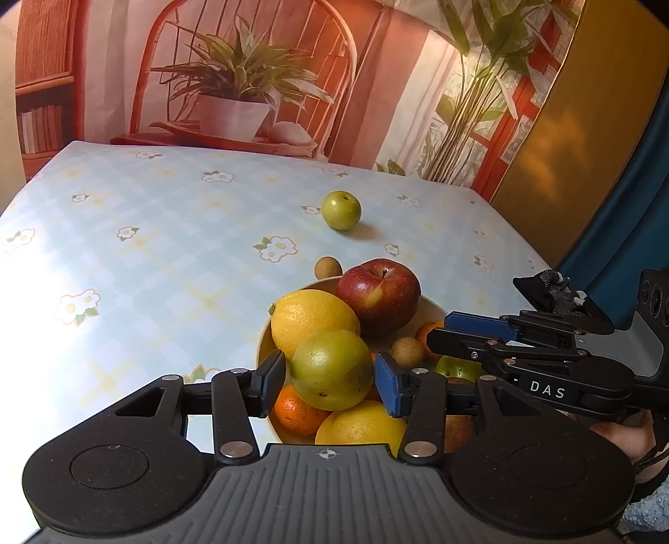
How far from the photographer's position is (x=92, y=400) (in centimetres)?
15.9

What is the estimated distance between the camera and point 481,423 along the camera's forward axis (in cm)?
7.0

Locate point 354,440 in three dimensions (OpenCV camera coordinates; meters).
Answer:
(0.013, 0.076, 0.139)

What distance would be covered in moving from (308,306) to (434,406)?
13.4 centimetres

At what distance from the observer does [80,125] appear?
41.8 centimetres

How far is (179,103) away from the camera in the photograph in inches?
18.68

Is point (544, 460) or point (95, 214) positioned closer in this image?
point (544, 460)

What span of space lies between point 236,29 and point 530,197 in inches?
32.90

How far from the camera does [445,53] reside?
0.484 metres

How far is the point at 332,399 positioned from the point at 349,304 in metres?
0.104

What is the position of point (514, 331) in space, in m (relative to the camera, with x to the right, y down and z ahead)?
(0.144, 0.037, 0.209)

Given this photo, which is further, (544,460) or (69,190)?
(69,190)

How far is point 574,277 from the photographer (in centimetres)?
71.4

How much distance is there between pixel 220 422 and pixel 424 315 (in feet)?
0.809

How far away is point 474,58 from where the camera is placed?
0.493m

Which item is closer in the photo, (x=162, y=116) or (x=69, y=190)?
(x=69, y=190)

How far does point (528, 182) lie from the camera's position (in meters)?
0.713
